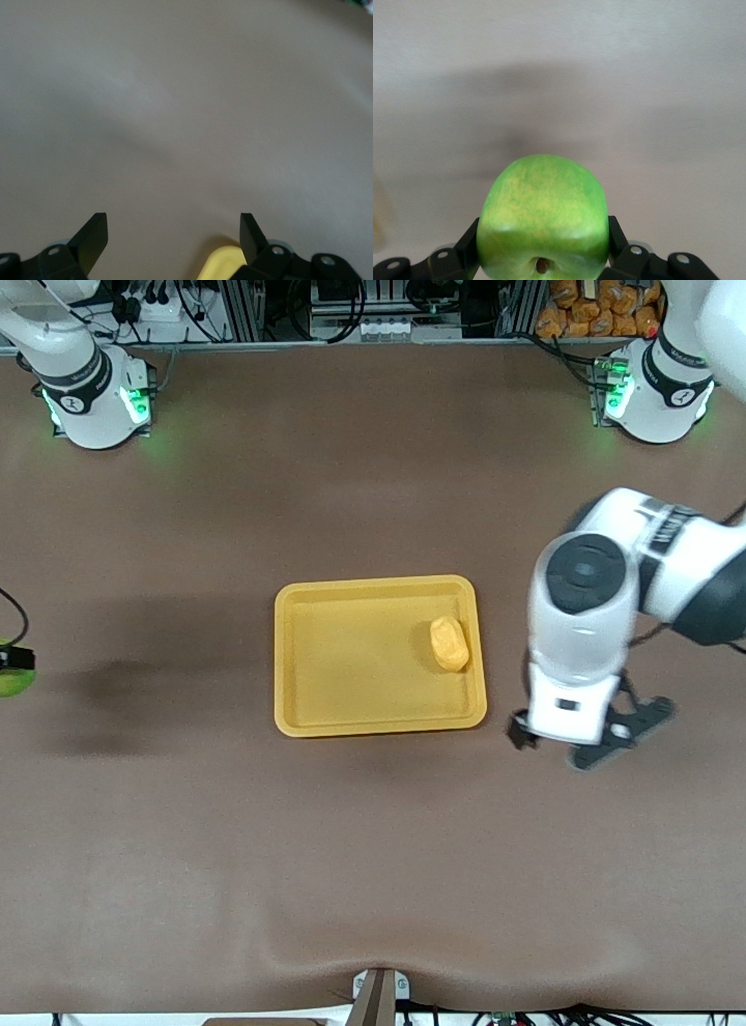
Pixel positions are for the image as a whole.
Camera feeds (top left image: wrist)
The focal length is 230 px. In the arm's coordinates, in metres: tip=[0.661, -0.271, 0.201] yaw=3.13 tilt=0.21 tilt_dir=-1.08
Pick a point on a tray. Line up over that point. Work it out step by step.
Tray: at (224, 263)
Going straight down, the gripper lands at: (195, 193)
Offset right in the image: about 0.044 m
Offset up in the image: about -0.112 m
Image right, in the arm's axes = (cos(yaw), sin(yaw)) = (cos(3.13), sin(3.13)) = (-1.000, 0.012)
Image up, in the arm's axes = (-sin(yaw), cos(yaw)) = (-0.012, -1.000)
Move = offset right * image right + offset up * image up = 0.044 * (-1.000, 0.012) + (-0.112) * (-0.012, -1.000) = (-0.043, 0.113) m
Target = tip + move = (0.661, -0.271) + (-0.043, 0.113) = (0.618, -0.158) m
Length of the move = sqrt((-0.043)^2 + 0.113^2) = 0.121 m
Lined up already (within 0.02 m)? 0.121 >= 0.02, so no
